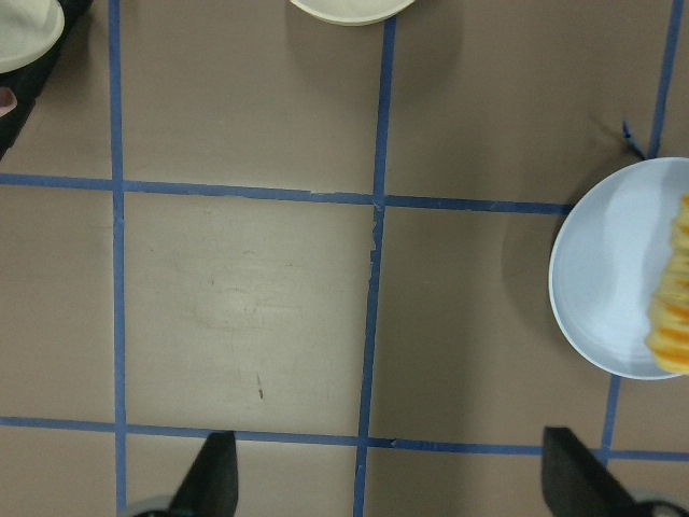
Input: What's the camera depth reading for the point at (x=441, y=140)?
Output: Approximately 44.7cm.
Input: how far away is the point at (x=672, y=424) from the point at (x=596, y=274)
Output: I'd say 17.5cm.
Input: how far away is the point at (x=673, y=40) from the point at (x=93, y=444)
Output: Close to 65.7cm.
Input: Give me the depth of the point at (x=93, y=444).
Output: Somewhere near 49.7cm.
